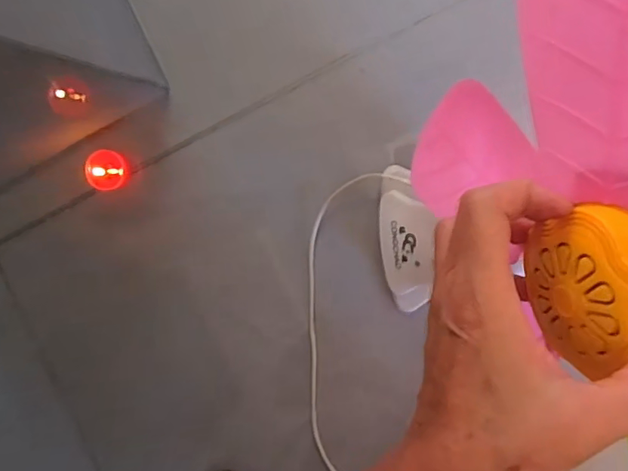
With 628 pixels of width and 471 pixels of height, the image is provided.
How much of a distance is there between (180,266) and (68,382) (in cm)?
16.3

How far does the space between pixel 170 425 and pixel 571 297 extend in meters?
0.398

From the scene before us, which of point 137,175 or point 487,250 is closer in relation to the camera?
point 487,250

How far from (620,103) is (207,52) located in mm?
311

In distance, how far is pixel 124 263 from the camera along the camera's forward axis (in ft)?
1.528

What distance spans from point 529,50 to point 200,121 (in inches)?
11.31

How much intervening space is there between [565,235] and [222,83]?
0.964 feet

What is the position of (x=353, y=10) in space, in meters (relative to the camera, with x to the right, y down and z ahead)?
(0.031, -0.175, 0.383)

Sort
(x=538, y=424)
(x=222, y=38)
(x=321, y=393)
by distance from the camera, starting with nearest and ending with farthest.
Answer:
(x=538, y=424), (x=222, y=38), (x=321, y=393)

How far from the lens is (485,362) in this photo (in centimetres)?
18.5

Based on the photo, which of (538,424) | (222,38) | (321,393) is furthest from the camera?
(321,393)

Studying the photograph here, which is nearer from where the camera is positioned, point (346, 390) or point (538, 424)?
point (538, 424)

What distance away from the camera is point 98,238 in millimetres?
455

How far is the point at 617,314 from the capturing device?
0.188 meters

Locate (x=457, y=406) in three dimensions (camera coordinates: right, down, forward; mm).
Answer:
(53, 62, 190)

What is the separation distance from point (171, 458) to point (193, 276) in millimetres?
172

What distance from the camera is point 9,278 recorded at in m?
0.471

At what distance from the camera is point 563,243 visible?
20.8 centimetres

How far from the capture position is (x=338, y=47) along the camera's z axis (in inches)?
15.54

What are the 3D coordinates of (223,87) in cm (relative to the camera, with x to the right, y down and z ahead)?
(-7.2, -11.9, 40.7)

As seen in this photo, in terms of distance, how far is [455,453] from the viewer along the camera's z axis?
18.7 cm

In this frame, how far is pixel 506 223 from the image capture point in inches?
7.52

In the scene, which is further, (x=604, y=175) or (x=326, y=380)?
(x=326, y=380)
